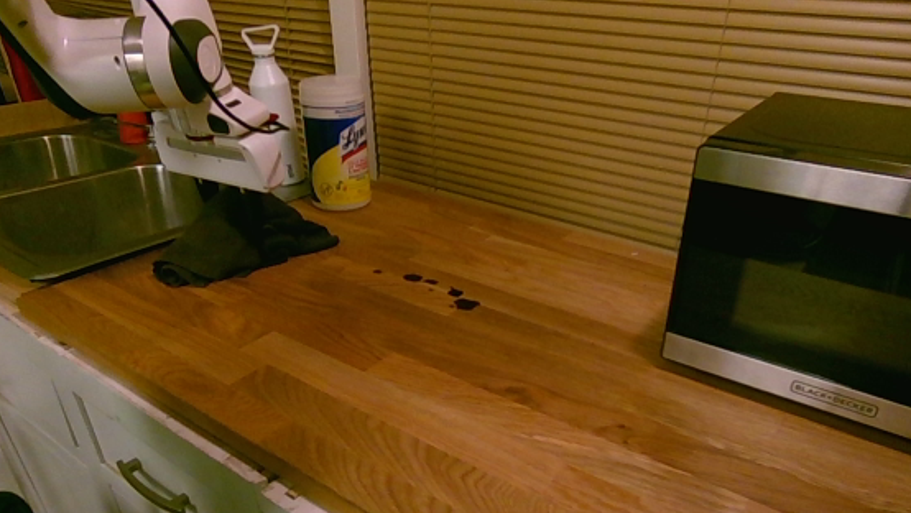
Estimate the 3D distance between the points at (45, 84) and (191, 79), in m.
0.14
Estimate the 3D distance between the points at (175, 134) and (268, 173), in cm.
15.3
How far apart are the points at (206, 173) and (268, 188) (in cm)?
10.9
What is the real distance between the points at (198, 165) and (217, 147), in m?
0.06
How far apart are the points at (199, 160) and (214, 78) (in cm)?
16.9
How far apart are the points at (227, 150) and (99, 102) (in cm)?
16.4
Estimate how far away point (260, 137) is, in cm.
80.9
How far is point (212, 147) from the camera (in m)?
0.84
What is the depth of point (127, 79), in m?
0.68
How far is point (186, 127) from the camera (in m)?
0.80
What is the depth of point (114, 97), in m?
0.69
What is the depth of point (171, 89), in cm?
68.7
